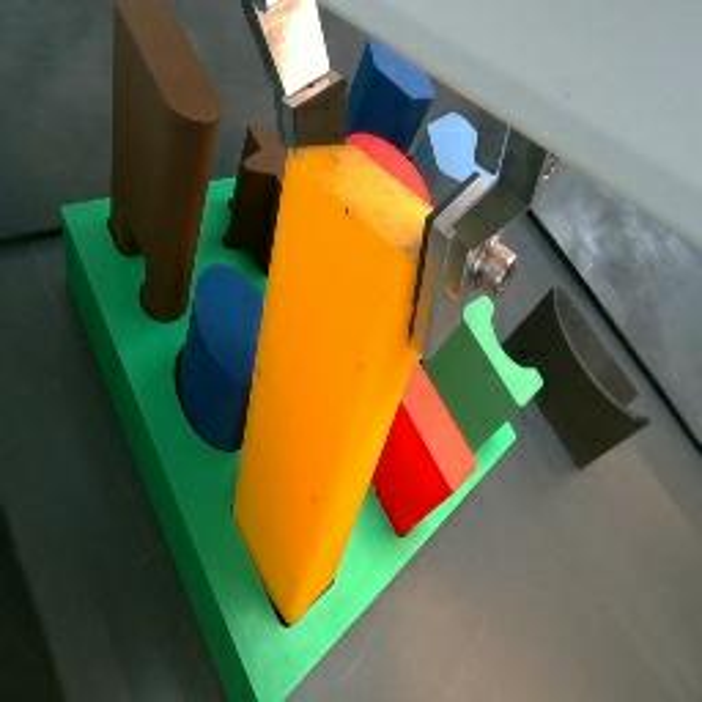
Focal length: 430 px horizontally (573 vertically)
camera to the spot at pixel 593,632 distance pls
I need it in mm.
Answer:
Approximately 341 millimetres
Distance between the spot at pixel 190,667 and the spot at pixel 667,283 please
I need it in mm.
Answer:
Approximately 644 millimetres
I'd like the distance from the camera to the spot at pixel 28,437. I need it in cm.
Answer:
Approximately 23.3 centimetres
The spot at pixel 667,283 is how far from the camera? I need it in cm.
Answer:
Approximately 56.4 centimetres
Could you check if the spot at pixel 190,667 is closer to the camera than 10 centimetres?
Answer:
No
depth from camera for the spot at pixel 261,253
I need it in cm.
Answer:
Approximately 28.8 centimetres
